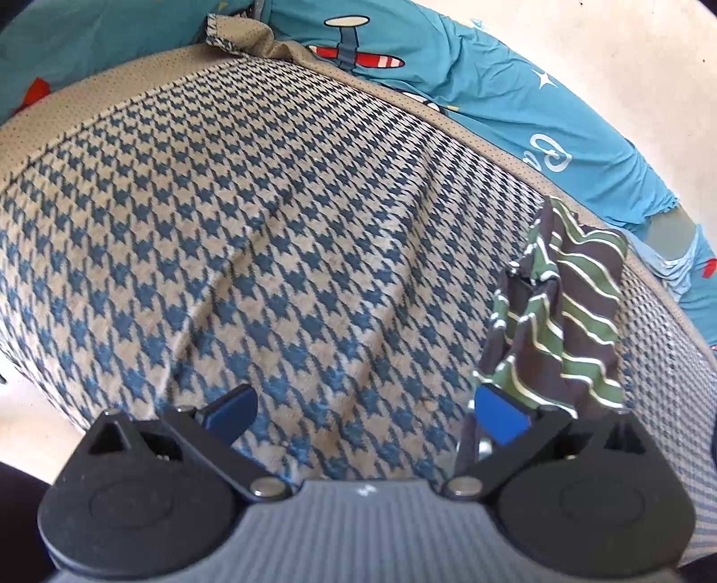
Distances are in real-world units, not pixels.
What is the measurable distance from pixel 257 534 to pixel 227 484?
0.018m

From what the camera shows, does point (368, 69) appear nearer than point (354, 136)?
No

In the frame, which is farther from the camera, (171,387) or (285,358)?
(285,358)

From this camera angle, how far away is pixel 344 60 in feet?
1.399

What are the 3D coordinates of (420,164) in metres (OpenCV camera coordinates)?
(0.060, -0.161, 0.345)

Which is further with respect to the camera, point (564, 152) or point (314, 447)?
point (564, 152)

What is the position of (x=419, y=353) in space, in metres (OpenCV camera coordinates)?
(0.034, 0.028, 0.215)

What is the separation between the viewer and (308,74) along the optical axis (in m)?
0.407

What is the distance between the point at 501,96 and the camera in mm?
416

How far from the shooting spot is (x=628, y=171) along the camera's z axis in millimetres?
410

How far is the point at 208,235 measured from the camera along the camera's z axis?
0.200 metres

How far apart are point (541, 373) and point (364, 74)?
48.7 cm

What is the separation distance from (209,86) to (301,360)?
13.78 inches

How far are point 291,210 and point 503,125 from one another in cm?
40.2

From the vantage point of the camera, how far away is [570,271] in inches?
12.81

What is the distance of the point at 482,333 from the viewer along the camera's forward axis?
0.250 m

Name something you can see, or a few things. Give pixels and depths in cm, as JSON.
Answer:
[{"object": "striped garment", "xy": [565, 323], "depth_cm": 27.9}, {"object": "houndstooth-patterned bed cover", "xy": [278, 251], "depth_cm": 21.7}]

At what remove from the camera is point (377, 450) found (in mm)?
172
